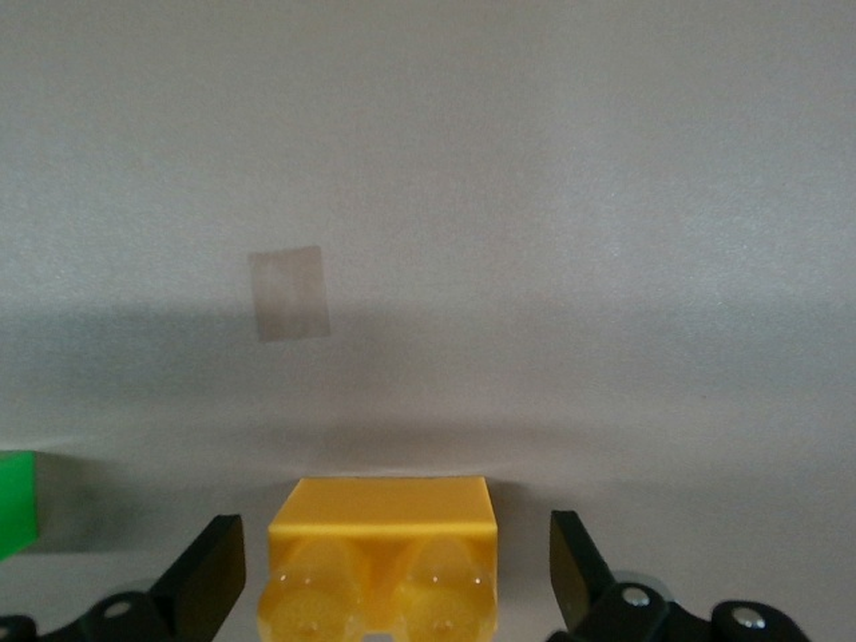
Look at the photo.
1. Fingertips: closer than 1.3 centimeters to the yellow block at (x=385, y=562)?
no
